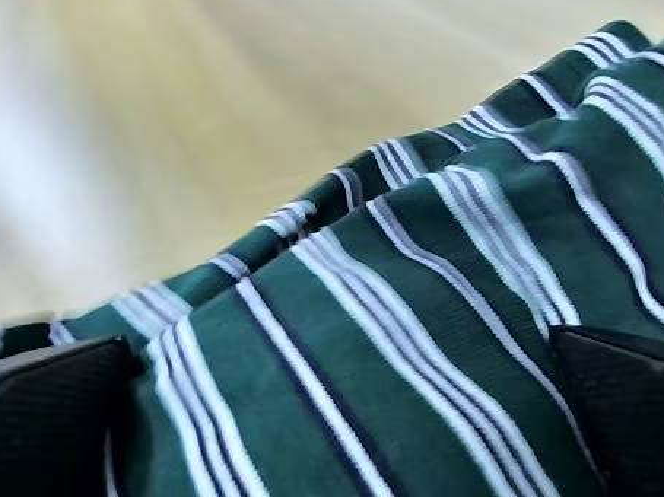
Is the gap between the camera and the spot at (577, 308) smaller than 6 centimetres? Format: JSON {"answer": false}
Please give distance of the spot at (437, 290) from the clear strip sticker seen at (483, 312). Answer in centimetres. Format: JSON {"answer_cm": null}
How much distance separates the camera from the striped cloth seen at (472, 248) (centimetres)? Format: JSON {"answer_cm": 9.8}
